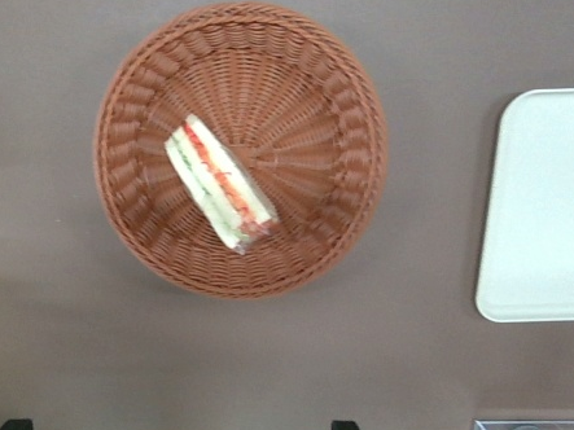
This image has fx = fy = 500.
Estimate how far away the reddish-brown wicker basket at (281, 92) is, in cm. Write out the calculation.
Real size ≈ 28.9 cm
Edges: (241, 3), (241, 297)
Apparent size = 297 − 3 = 294 px
Depth = focal length × real size ÷ apparent size = 500 × 28.9 ÷ 294 = 49.1 cm
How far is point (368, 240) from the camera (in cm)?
58.2
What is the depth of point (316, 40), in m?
0.460
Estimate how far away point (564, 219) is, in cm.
56.7
